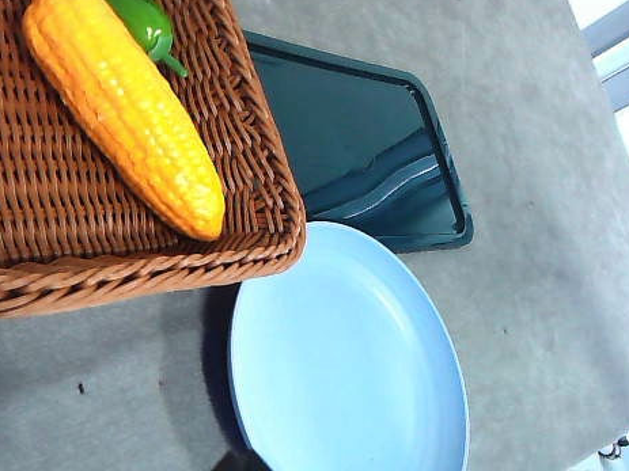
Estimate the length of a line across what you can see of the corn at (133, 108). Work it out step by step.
Actual size ≈ 4.6 cm
Edges: (92, 140), (167, 84)
Apparent size = √((167 − 92)² + (140 − 84)²) = 94 px
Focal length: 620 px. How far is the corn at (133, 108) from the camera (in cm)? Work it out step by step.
Depth = focal length × actual size / apparent size = 620 × 4.6 / 94 = 30.3 cm
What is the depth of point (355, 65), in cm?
51.1
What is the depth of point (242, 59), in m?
0.336
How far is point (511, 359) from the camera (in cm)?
53.3
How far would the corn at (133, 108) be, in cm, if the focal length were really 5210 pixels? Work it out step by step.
Depth = focal length × actual size / apparent size = 5210 × 4.6 / 94 = 255.0 cm
